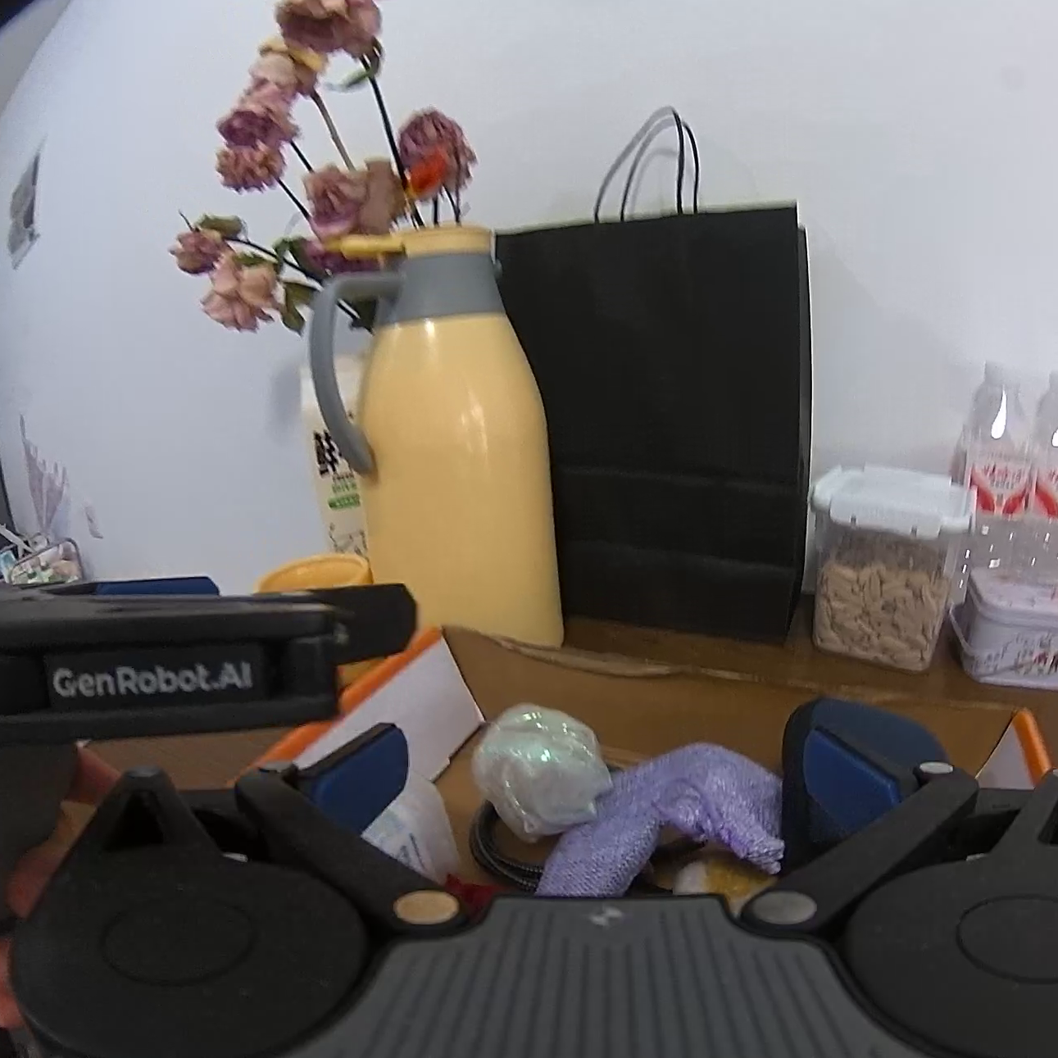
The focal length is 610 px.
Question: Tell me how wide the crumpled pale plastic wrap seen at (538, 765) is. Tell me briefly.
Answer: The real width of the crumpled pale plastic wrap seen at (538, 765) is roughly 6cm.

